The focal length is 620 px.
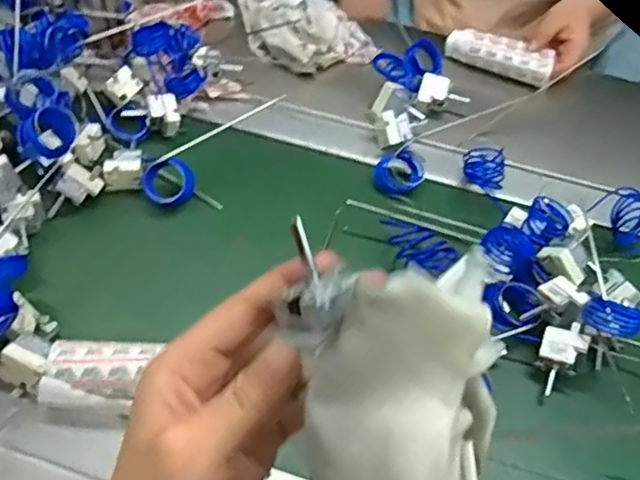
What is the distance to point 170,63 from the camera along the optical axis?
0.698 m

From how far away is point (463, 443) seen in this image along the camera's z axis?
24.6 cm

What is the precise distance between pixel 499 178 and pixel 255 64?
1.008ft

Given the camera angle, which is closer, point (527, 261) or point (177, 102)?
point (527, 261)

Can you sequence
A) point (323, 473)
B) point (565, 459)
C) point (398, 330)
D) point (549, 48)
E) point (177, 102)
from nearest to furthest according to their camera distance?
point (323, 473) → point (398, 330) → point (565, 459) → point (177, 102) → point (549, 48)

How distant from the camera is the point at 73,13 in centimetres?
67.5

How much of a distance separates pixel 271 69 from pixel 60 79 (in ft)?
0.766

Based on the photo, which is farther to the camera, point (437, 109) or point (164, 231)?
point (437, 109)

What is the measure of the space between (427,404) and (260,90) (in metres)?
0.573

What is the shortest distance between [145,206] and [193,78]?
0.153m

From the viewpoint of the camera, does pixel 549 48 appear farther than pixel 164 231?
Yes

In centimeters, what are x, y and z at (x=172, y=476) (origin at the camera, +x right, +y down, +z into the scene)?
(-5.1, 8.2, 21.7)

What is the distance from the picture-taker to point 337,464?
194 millimetres

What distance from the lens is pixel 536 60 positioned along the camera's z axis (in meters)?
0.746

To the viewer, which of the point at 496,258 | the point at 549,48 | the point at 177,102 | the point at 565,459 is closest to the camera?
the point at 565,459

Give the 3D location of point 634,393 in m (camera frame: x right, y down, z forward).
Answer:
(0.266, 0.131, 0.530)

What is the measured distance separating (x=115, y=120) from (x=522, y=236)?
1.422 ft

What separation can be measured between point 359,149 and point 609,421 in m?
0.360

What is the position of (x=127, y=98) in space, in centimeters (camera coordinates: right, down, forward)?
(-20.4, -15.0, 66.3)

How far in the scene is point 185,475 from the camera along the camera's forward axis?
218 millimetres

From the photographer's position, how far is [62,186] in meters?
0.591

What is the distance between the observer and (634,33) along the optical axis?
866 millimetres

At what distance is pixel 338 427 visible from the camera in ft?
0.670
